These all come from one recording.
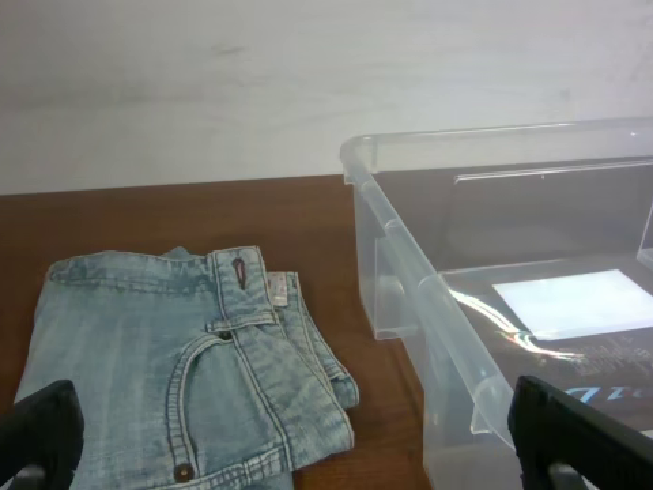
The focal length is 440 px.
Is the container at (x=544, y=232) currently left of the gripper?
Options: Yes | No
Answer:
No
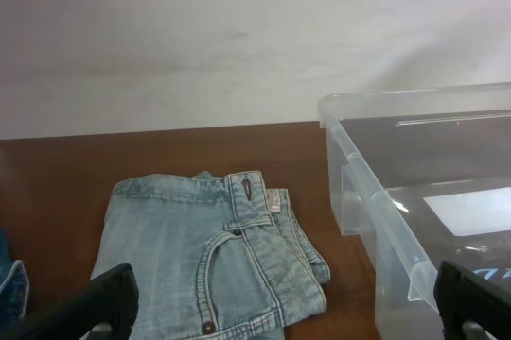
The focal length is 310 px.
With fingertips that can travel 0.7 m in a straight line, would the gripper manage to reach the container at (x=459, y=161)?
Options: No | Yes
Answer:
Yes
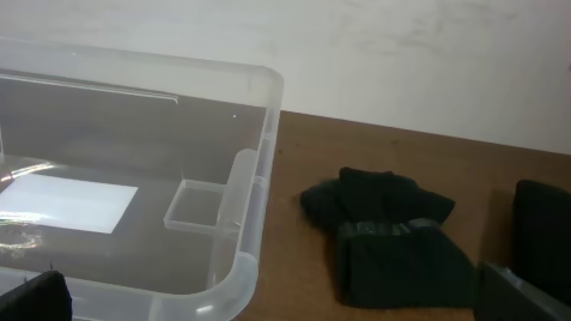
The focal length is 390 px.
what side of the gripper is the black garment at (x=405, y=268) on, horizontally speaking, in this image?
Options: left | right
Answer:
right
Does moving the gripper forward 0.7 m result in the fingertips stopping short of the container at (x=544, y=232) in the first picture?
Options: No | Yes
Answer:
No
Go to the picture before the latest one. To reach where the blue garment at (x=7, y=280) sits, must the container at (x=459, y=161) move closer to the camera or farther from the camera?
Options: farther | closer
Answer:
closer
